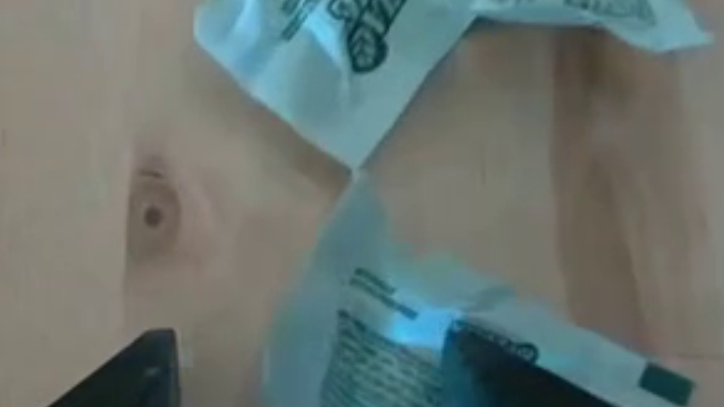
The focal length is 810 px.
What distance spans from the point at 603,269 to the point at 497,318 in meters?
0.019

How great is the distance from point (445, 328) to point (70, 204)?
56mm

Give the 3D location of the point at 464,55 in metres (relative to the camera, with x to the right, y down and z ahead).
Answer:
(0.016, -0.023, 0.131)

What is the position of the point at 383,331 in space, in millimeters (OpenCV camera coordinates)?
(2, 17, 111)

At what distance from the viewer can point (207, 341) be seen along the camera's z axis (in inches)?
4.26

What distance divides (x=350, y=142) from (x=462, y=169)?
0.69 inches

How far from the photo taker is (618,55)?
13.6 centimetres

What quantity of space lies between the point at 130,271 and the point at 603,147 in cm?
7.4

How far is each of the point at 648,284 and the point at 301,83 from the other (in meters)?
0.058

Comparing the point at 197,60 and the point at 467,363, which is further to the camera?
the point at 197,60

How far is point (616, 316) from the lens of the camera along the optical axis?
0.393 feet

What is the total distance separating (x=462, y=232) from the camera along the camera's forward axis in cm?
12.0

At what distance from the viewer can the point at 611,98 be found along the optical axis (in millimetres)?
133

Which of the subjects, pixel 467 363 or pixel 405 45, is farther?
pixel 405 45

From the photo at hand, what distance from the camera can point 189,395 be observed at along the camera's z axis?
0.105 m

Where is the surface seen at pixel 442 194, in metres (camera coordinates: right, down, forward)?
(0.011, -0.001, 0.122)

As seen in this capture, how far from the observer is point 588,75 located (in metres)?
0.134

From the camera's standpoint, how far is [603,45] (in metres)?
0.136

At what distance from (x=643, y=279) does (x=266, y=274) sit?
0.054 meters

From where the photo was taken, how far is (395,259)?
11.5 cm
